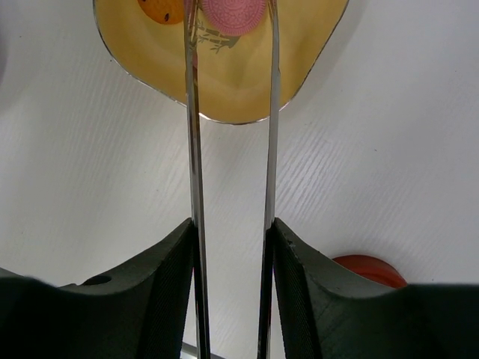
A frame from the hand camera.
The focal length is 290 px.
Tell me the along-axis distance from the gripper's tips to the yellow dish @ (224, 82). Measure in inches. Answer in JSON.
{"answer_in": 4.6}
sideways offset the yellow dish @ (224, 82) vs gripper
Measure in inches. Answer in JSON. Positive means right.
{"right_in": -0.3}
